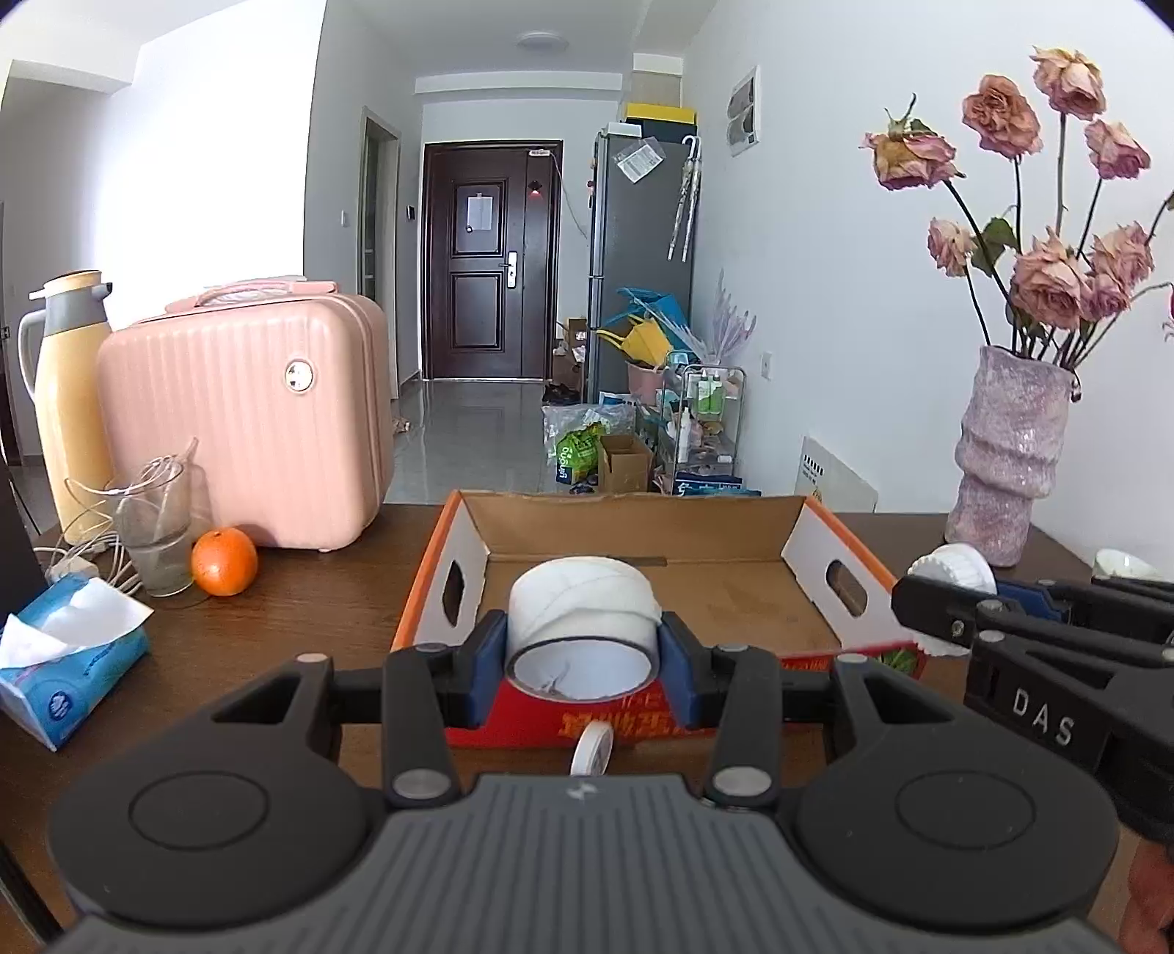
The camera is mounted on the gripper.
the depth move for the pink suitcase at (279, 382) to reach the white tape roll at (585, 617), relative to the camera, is closer
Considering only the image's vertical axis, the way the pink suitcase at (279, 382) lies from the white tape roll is up.
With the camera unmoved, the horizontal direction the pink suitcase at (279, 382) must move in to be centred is right.
